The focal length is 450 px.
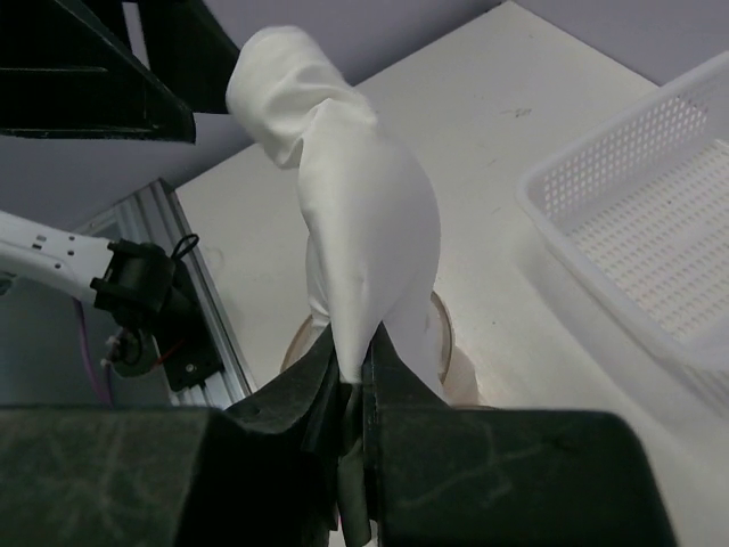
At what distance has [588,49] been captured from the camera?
71.5 cm

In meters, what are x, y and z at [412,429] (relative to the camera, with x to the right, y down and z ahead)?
(0.003, 0.012, 0.033)

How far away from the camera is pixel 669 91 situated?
1.660 ft

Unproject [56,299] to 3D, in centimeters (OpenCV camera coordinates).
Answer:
(-49.7, 4.4, 69.5)

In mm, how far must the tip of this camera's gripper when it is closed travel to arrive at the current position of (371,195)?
49

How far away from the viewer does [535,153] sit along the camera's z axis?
2.082ft

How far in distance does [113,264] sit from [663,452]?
0.595 metres

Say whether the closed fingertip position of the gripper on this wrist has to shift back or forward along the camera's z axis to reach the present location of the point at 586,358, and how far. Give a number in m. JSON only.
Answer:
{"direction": "forward", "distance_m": 0.332}

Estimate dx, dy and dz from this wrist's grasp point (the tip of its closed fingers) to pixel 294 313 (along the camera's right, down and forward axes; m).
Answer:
(-0.099, 0.038, 0.441)

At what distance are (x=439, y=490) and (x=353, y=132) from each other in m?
0.109

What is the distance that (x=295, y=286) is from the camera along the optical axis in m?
0.611

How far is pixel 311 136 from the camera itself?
0.121m

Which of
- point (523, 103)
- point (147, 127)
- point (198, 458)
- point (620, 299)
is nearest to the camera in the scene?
point (198, 458)

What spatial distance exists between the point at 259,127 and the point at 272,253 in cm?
52.4

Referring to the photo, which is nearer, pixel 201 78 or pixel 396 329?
pixel 396 329

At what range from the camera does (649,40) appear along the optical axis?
62.4cm

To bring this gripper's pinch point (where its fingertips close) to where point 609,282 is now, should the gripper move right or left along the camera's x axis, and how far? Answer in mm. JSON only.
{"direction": "right", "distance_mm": 222}

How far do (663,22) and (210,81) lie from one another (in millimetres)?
644

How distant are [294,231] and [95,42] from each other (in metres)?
0.497

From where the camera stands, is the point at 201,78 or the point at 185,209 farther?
the point at 185,209

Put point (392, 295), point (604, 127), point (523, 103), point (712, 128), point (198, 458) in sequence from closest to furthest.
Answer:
1. point (198, 458)
2. point (392, 295)
3. point (604, 127)
4. point (712, 128)
5. point (523, 103)

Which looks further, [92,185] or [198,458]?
[92,185]

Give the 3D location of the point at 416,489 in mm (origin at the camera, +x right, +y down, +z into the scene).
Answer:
(3, 15, 30)

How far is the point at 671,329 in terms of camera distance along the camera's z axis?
472 mm

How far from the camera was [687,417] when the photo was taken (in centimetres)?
43.3

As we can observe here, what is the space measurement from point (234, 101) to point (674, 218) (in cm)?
56.6

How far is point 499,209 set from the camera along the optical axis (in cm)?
60.0
